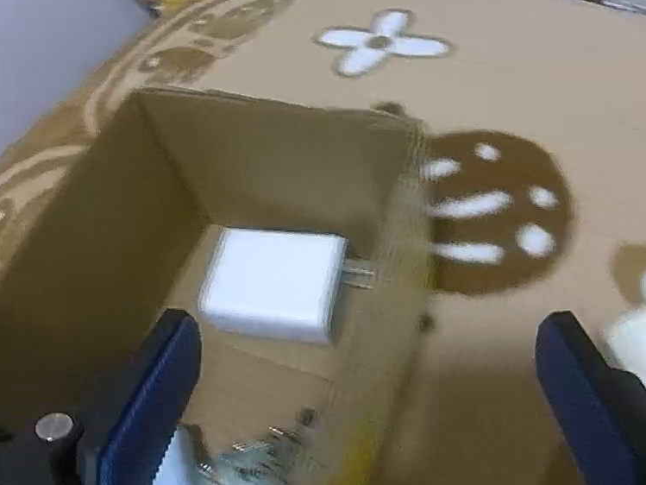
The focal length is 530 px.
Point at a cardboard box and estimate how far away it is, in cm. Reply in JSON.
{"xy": [180, 166], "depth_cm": 26.7}
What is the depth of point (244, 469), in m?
0.191
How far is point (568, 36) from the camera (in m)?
0.385
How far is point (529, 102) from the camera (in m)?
0.338
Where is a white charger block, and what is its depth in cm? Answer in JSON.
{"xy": [272, 283], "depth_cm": 24.2}
